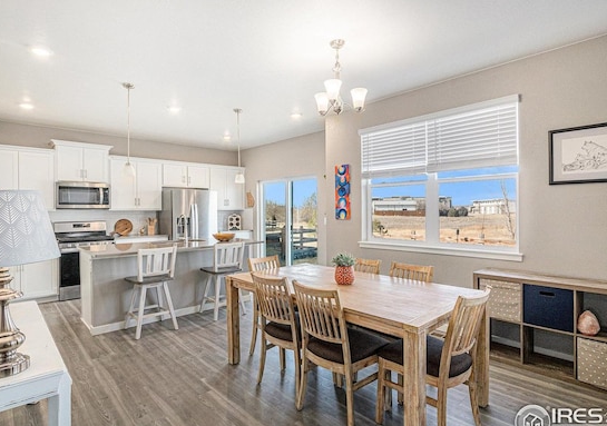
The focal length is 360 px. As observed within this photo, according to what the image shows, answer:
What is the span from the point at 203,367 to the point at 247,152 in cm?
540

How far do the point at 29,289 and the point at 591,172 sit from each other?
6746mm

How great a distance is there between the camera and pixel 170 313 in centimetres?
396

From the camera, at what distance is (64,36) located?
281 centimetres

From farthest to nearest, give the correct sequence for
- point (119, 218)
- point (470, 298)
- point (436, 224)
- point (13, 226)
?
1. point (119, 218)
2. point (436, 224)
3. point (470, 298)
4. point (13, 226)

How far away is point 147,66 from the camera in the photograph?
11.2 ft

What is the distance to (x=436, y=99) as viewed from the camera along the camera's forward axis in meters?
3.95

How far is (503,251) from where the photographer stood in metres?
3.49

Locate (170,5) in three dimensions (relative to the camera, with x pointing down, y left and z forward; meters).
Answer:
(-1.41, 0.90, 2.43)

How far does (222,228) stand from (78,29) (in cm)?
515

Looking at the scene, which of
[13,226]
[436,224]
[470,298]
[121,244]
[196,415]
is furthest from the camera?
[121,244]

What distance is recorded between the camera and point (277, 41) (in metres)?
2.95

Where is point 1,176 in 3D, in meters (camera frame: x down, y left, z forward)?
(-0.51, 4.21, 4.87)

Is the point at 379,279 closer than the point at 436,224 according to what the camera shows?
Yes

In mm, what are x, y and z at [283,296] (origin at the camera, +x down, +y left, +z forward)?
(583, 141, 2453)

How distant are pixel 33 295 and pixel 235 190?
3904 millimetres

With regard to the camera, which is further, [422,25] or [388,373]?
[422,25]

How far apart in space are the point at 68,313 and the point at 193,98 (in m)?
3.23

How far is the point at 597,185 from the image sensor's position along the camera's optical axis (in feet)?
9.69

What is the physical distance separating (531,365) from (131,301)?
13.1 ft

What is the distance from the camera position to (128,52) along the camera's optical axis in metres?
3.12

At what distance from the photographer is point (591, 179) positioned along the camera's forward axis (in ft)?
9.74
